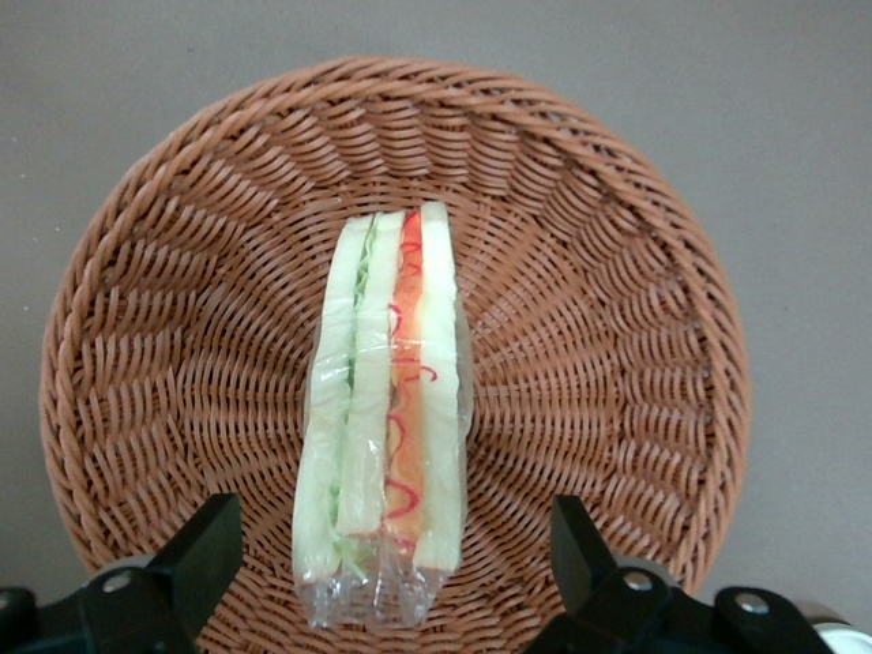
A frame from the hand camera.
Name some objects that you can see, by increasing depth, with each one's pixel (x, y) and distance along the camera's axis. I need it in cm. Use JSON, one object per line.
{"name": "wrapped sandwich", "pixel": [379, 508], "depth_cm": 14.9}
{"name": "brown wicker basket", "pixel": [611, 367], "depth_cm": 25.8}

